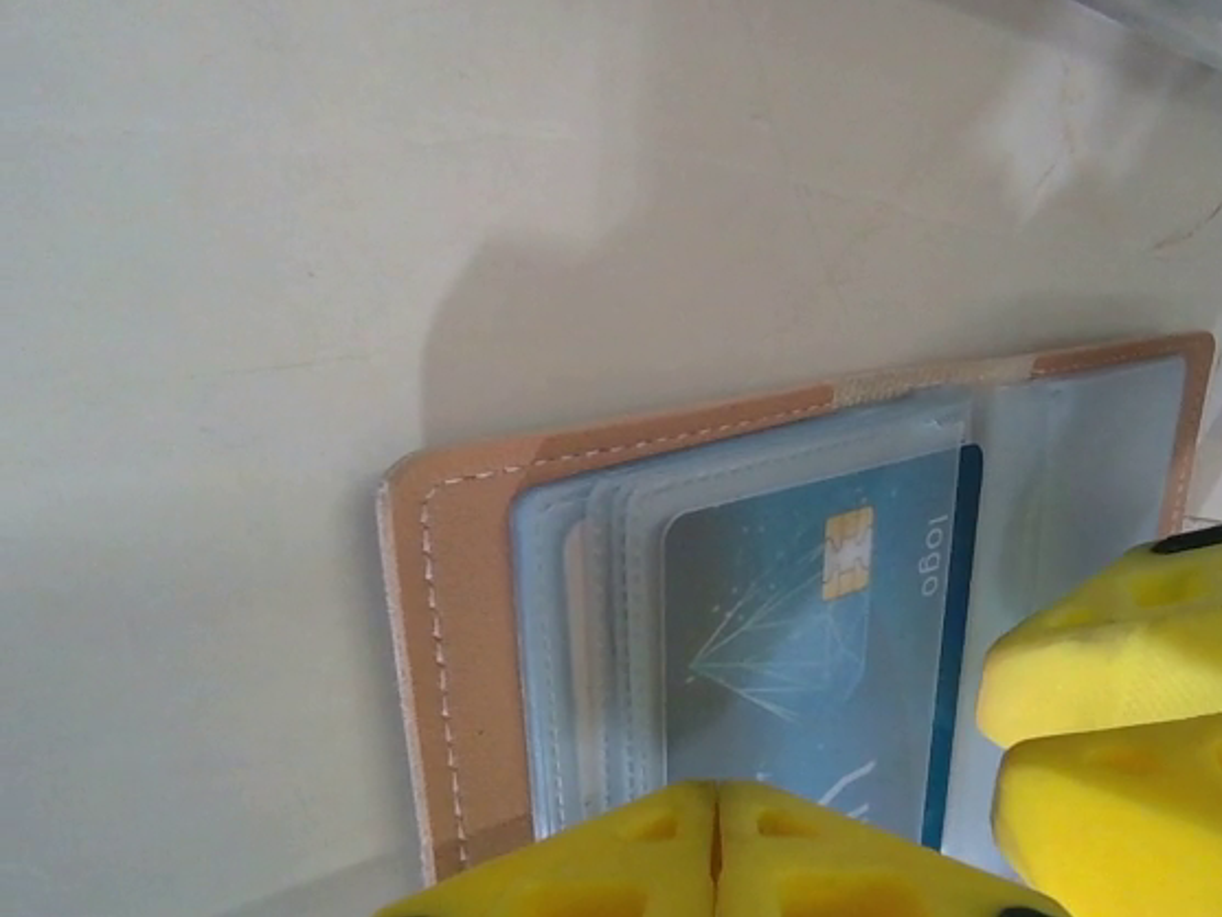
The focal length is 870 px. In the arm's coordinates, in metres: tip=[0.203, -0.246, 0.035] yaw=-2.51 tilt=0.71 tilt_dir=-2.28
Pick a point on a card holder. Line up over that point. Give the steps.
Card holder: pixel (450, 639)
Where the gripper would land: (651, 773)
Offset right in the image ~ -0.021 m
Offset up in the image ~ 0.023 m
Image right, in the arm's axes = (cos(yaw), sin(yaw)) = (cos(-2.51), sin(-2.51)) = (-0.807, -0.590)
Image up, in the arm's axes = (-sin(yaw), cos(yaw)) = (0.590, -0.807)
Move = offset right * image right + offset up * image up = -0.021 * (-0.807, -0.590) + 0.023 * (0.590, -0.807) = (0.031, -0.006) m
Goal = tip + move = (0.203, -0.246) + (0.031, -0.006) = (0.234, -0.252) m
Length of the move = sqrt(0.031**2 + (-0.006)**2) = 0.032 m
Lined up to begin with (within 0.02 m)? 0.032 >= 0.02, so no
